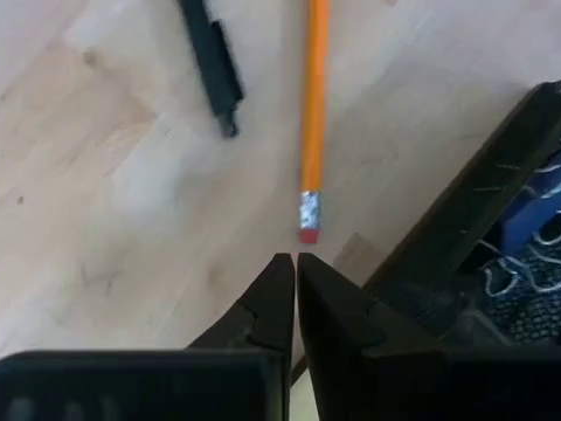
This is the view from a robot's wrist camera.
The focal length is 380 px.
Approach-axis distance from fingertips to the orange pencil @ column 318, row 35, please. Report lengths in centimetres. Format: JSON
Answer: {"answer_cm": 6.1}
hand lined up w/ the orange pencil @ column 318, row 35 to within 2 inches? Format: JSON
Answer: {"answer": false}
